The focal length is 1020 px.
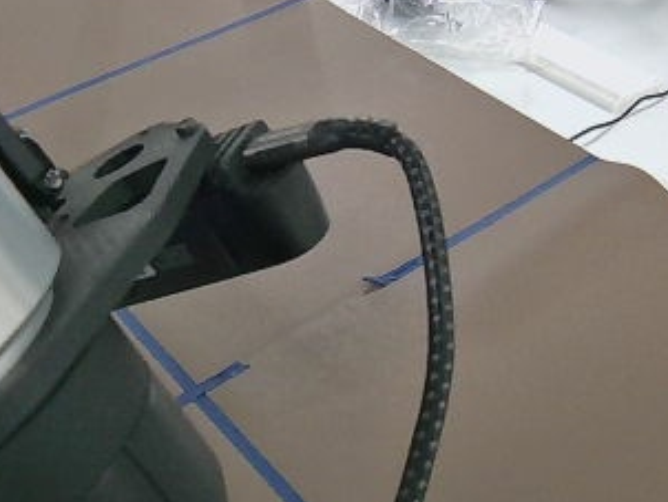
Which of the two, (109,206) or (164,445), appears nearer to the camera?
(164,445)

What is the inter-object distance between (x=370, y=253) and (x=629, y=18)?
0.626 meters

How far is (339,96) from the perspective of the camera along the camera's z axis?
0.954 m

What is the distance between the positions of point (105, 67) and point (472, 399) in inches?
21.46

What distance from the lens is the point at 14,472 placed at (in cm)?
18.1

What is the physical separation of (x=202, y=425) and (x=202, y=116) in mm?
364

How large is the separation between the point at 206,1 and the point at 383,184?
379 mm

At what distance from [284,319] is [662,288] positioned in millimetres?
276

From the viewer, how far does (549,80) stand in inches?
44.97

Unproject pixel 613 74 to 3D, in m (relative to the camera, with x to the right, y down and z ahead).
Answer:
(0.313, -0.198, 1.141)

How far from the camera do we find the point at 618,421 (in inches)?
25.78

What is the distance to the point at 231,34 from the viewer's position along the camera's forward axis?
105.3 cm

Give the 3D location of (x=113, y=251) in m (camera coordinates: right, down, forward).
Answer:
(-0.043, 0.000, 0.202)

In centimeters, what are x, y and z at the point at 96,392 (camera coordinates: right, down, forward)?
(-4.5, 2.7, 19.5)

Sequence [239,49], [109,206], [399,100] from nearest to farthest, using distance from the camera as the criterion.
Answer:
[109,206] → [399,100] → [239,49]

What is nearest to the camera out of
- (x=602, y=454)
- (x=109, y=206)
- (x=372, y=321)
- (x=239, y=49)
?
(x=109, y=206)

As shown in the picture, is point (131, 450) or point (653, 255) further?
point (653, 255)

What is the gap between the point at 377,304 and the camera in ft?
2.453

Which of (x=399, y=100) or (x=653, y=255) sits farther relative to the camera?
(x=399, y=100)

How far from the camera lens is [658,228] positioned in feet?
2.600

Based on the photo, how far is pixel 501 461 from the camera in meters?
0.637

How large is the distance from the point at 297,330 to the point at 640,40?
679 millimetres

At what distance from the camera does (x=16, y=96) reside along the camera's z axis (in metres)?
0.984
